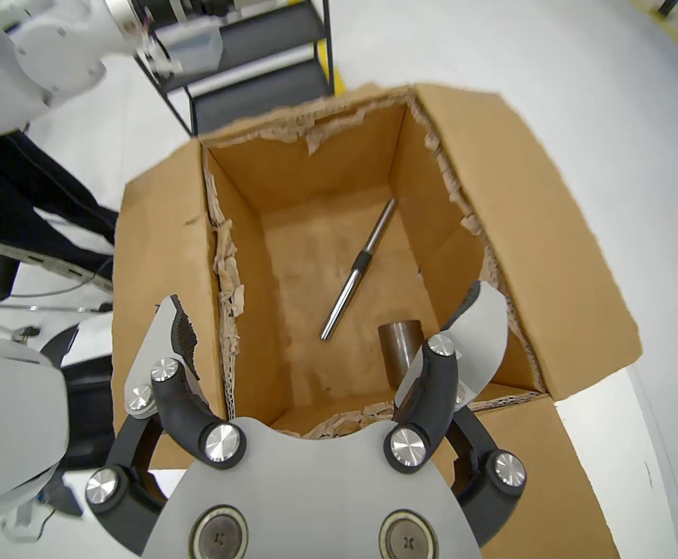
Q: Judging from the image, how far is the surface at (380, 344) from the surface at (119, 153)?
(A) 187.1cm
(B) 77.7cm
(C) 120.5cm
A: (A) 187.1cm
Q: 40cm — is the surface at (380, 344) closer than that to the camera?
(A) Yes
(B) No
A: (A) Yes
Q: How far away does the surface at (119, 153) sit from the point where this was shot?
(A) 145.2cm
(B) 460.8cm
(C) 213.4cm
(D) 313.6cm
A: (A) 145.2cm
